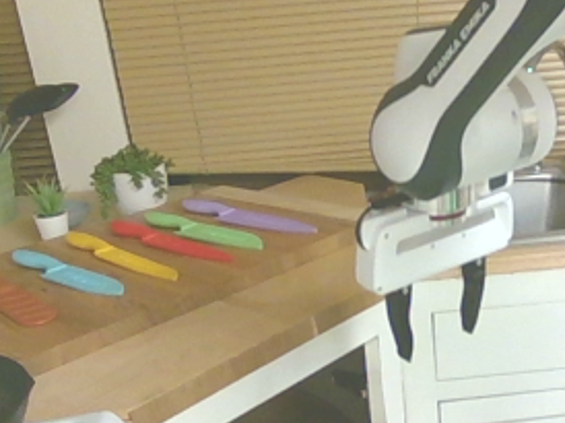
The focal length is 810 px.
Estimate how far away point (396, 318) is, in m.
0.89
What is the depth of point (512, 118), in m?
0.71
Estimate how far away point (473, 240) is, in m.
0.90
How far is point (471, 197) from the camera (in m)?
0.84
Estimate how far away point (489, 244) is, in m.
0.91
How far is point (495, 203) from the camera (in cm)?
89.2
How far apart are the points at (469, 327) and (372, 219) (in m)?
0.21
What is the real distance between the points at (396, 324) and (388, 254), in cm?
10.5
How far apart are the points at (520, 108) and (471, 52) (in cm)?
11.6
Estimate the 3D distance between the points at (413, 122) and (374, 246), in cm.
17.9
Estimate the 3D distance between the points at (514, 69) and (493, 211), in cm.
30.6
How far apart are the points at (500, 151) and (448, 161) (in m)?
0.06
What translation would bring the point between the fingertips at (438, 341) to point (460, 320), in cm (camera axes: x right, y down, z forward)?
2.8, -2.3, 2.1
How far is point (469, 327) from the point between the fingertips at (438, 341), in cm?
4.2
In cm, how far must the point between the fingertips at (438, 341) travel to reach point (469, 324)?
4.2
